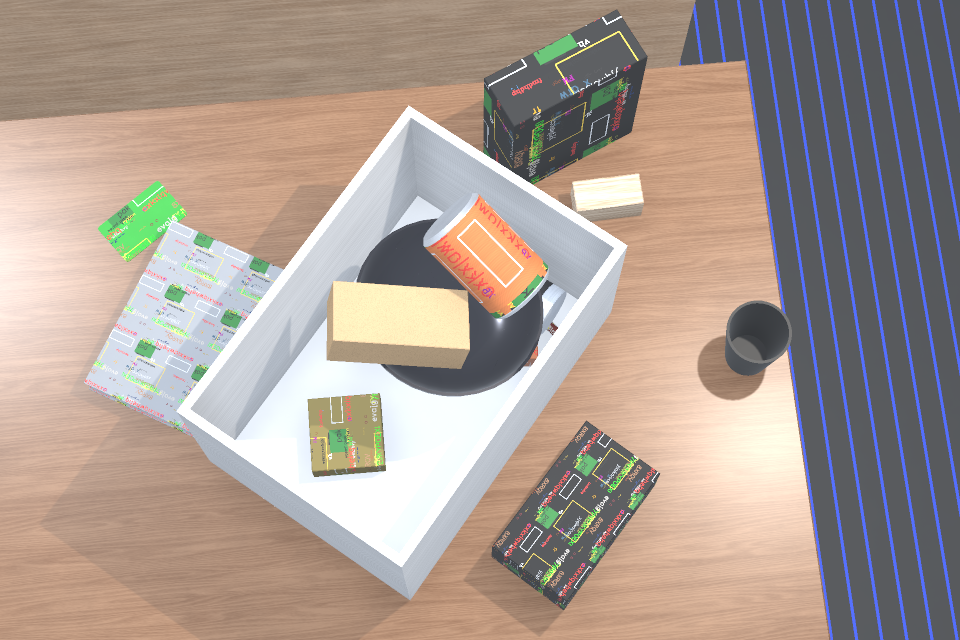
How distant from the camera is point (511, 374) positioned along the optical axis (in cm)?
176.1

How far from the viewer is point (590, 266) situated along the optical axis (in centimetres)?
179.9

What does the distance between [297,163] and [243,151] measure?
0.06m

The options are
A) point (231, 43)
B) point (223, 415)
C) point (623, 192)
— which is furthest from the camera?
point (231, 43)

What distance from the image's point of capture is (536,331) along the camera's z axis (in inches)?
70.49

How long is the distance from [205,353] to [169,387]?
0.05m

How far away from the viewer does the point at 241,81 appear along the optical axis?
2498 millimetres

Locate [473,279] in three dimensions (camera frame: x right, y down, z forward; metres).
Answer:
(-0.006, -0.039, 1.706)

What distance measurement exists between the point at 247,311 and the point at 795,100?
54.30 inches

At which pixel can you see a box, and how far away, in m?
(574, 515), 1.785 m

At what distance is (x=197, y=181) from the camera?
196.2 centimetres

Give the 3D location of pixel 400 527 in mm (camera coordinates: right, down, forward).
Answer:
(-83, 218, 1847)

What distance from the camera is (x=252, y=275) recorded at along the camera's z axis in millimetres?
1902

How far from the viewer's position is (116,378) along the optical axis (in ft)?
6.13

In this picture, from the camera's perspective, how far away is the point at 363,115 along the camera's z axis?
1986 mm

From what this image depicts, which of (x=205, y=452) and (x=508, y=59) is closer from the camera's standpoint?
(x=205, y=452)

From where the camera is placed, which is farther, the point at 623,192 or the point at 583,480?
the point at 623,192

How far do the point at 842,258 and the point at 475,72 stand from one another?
74.0 cm
